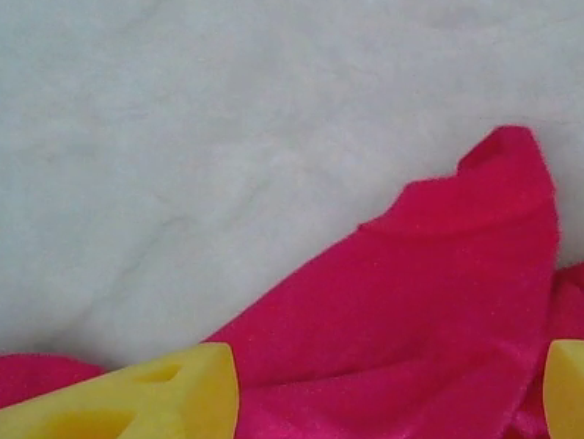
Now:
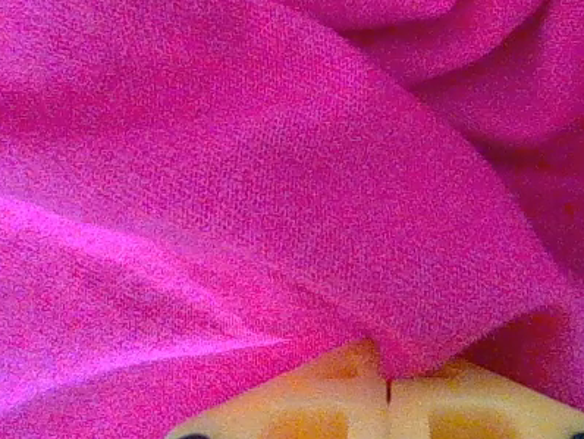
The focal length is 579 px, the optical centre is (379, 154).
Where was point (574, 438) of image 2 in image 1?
on the gripper
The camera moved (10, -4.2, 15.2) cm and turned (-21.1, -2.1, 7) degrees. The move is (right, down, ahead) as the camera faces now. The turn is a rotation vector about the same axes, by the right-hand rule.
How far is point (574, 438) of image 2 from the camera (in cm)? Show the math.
Same point in image 1: it moves with the camera, so can't triangulate
Depth by eye ≈ 6.2 cm
